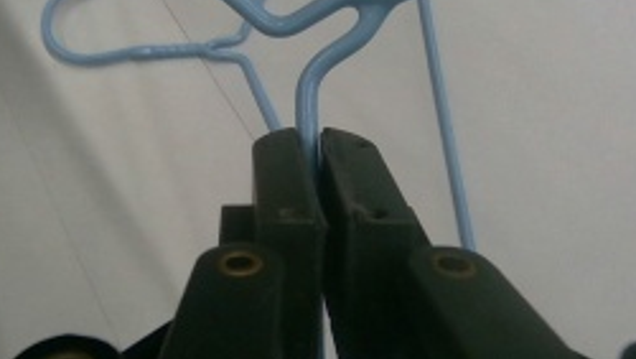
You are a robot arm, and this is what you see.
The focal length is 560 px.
The camera sees the point at 67,90 at a depth of 25.2 cm.
The point at 334,215 and the point at 128,276 are 16.7 cm apart.
Between the point at 370,281 and the point at 138,16, the nearer to the camera turns out to be the point at 370,281.
From the point at 138,16 to the point at 545,212 it is 21.6 cm.
The point at 128,276 lies at roughly 22.5 cm from the camera.
From the viewpoint of this photo, the point at 334,215 is 8.3 cm away.
The estimated distance from the point at 67,90 to the point at 370,281 is 22.3 cm.
Looking through the camera, the point at 291,182 is about 8.2 cm away.
